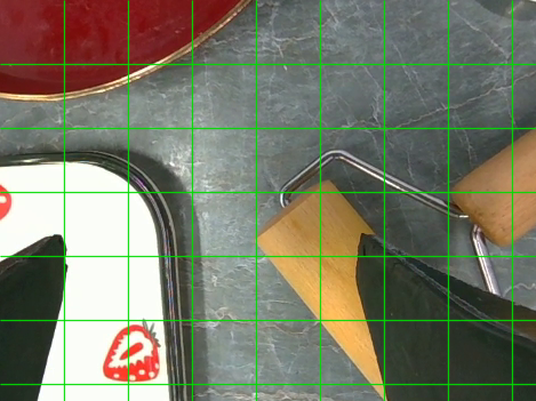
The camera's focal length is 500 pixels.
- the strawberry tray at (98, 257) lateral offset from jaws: left 5.9 cm
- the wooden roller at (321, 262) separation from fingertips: 5.7 cm
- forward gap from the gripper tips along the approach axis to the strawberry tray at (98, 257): 5.4 cm
